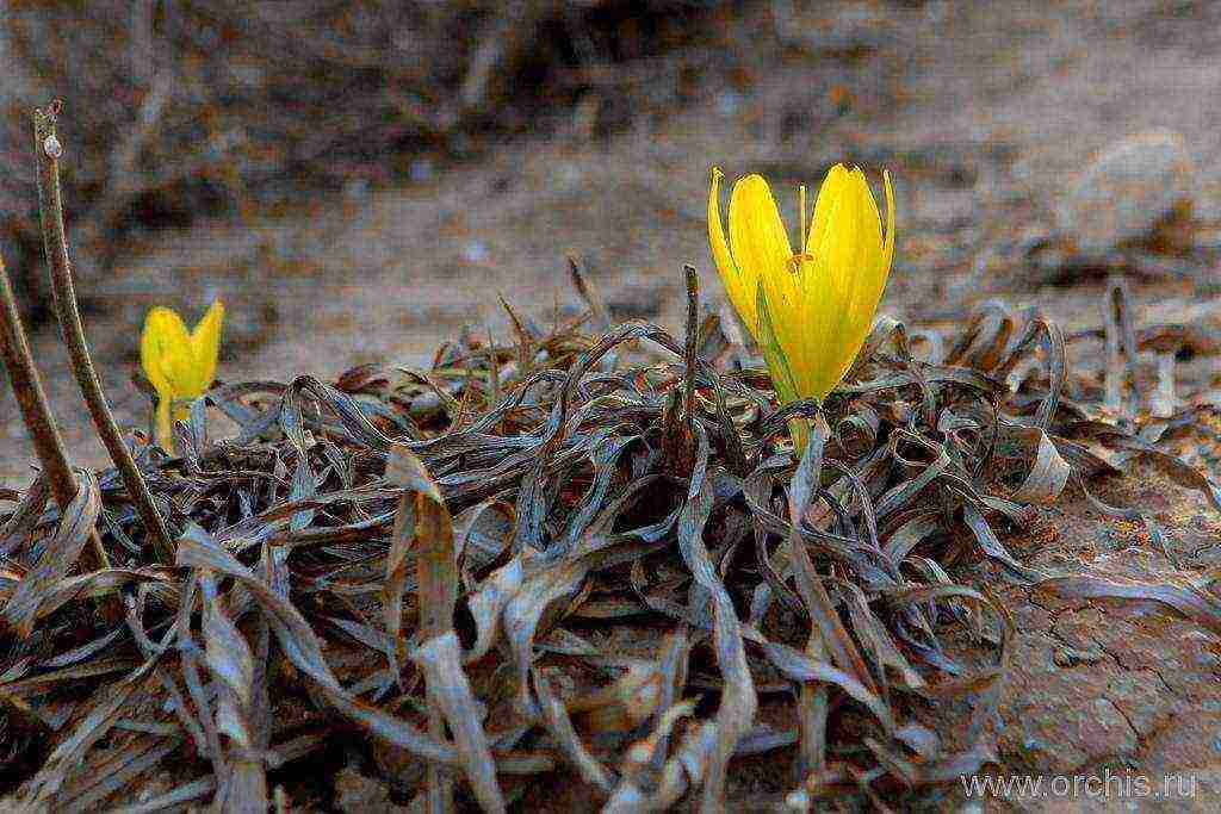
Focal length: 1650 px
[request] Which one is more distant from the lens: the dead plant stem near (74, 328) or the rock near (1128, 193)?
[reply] The rock.
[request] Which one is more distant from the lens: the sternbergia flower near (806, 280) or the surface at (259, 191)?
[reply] The surface at (259, 191).
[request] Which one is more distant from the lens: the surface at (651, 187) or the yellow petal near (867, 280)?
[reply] The surface at (651, 187).
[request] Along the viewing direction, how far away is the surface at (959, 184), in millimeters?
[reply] About 785mm.
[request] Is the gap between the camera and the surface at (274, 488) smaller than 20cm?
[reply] No.
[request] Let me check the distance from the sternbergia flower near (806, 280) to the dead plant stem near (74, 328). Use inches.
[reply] About 5.5in.
